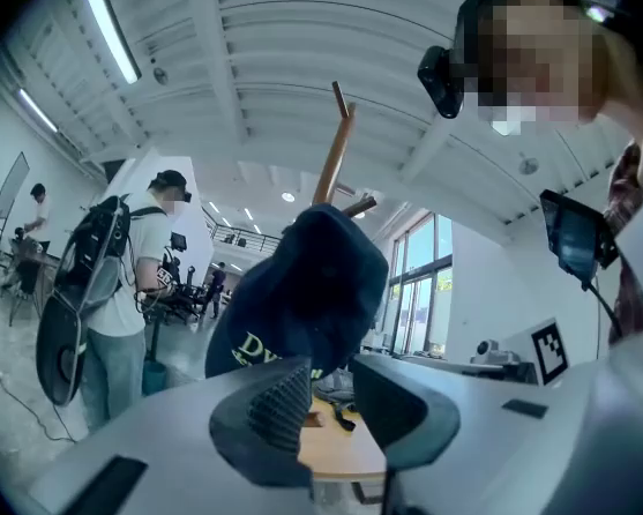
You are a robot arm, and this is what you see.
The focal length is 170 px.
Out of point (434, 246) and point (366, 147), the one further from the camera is point (434, 246).
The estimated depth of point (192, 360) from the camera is 1.81 m.
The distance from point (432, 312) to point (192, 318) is 6.05 m.
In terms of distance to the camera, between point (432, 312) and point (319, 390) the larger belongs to point (432, 312).
